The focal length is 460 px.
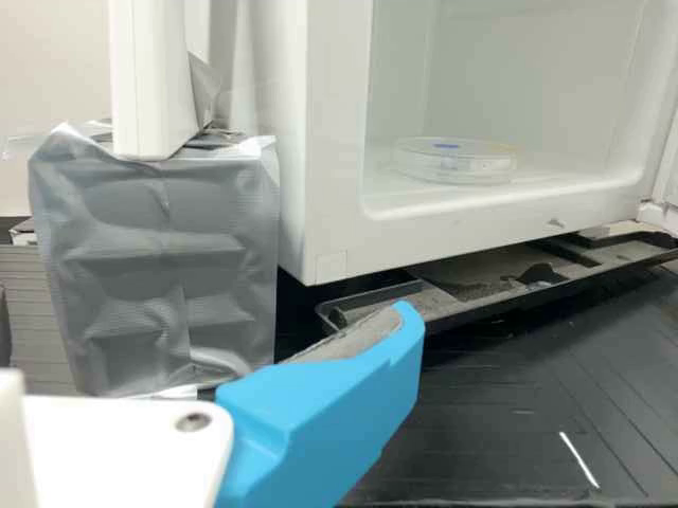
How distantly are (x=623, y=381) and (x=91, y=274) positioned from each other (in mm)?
268

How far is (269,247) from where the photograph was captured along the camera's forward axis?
22.9 cm

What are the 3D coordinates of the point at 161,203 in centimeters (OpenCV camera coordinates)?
(-8.0, -2.2, 20.3)

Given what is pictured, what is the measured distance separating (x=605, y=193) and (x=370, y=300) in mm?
216

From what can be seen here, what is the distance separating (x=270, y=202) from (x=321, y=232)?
3.2 centimetres

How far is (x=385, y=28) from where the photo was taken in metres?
0.519

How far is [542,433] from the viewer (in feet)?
0.679

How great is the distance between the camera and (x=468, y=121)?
0.520 metres

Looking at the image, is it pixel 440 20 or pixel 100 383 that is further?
pixel 440 20

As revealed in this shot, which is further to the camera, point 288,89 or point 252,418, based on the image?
point 288,89

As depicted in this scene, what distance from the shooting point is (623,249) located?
1.237ft

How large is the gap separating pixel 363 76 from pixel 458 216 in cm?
10.7

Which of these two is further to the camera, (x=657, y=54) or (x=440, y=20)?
(x=440, y=20)

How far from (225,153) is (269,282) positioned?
0.216ft

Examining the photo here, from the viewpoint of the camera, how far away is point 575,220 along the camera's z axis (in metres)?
0.348

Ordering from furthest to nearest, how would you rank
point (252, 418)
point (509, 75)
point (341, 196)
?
point (509, 75), point (341, 196), point (252, 418)

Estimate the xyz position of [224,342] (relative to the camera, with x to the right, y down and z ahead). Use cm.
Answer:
(-6.0, 4.5, 23.2)

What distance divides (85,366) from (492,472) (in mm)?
186

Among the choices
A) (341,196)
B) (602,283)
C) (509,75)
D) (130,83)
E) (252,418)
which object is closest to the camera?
(252,418)

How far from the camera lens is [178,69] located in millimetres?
207

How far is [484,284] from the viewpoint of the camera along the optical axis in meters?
0.313

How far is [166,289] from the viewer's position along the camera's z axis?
21.6 cm

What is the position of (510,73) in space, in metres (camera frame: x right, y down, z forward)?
(0.167, -0.181, 0.468)
